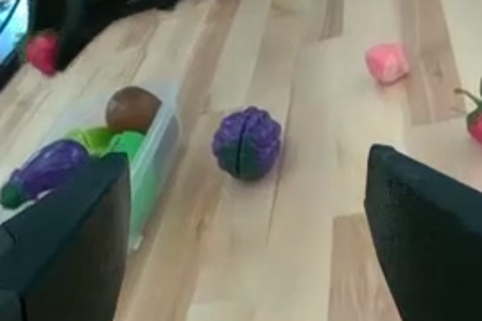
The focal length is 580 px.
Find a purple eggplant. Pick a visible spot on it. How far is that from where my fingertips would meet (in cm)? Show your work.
Where the fingertips would meet: at (244, 176), depth: about 11.0 cm
Purple eggplant: at (54, 164), depth: about 43.7 cm
Forward = object depth - fingertip depth = 43.7 - 11.0 = 32.7 cm
Right of the fingertips: about -11.2 cm
Down from the fingertips: about 4.8 cm
Total distance = sqrt(forward^2 + right^2 + down^2) = sqrt(32.7^2 + (-11.2)^2 + 4.8^2) = 34.9 cm
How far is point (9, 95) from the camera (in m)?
0.788
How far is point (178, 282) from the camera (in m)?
0.380
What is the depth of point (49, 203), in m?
0.082
